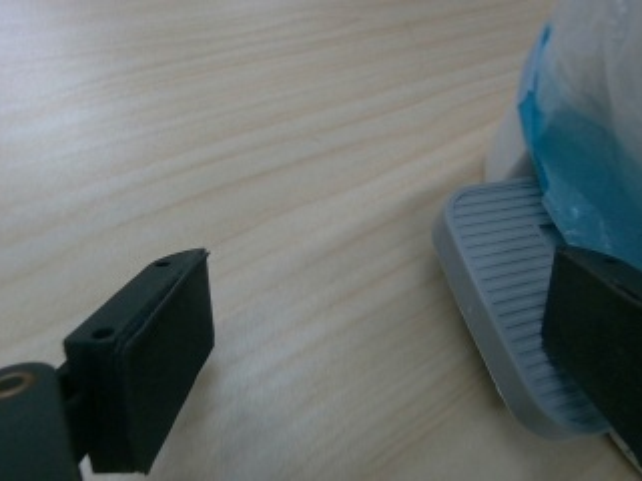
1. Could you estimate how far the ribbed grey pedal at (x=504, y=291) is from the camera? Answer in a sentence.
In this image, the depth of the ribbed grey pedal at (x=504, y=291) is roughly 10.0 cm.
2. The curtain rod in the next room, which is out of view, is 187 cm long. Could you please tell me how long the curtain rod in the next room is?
The curtain rod is 187 cm long.
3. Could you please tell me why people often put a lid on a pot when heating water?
A lid keeps the heat in, so the water boils sooner.
4. how far is it pixel (x=528, y=373) to pixel (x=79, y=359)
Tell me briefly.
The distance separating pixel (x=528, y=373) and pixel (x=79, y=359) is roughly 8.4 cm.
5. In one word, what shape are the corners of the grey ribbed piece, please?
Rounded
6. Now find how far pixel (x=352, y=129) is from the ribbed grey pedal at (x=504, y=291). Answer in a sentence.
The real-world distance between the ribbed grey pedal at (x=504, y=291) and pixel (x=352, y=129) is approximately 9.6 cm.
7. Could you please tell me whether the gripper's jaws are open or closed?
The gripper's jaws are open, with a wide gap between them.
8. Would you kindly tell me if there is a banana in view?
No, there isn't one.
9. Does pixel (x=79, y=359) lie beyond 3.1 cm of the camera?
Yep.
